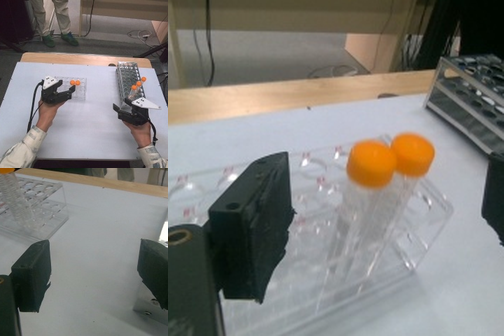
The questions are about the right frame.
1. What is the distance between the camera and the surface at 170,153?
28.4 cm or so.
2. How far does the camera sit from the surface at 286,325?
Its depth is about 19.1 cm.
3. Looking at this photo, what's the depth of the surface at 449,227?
Estimated at 27.0 cm.
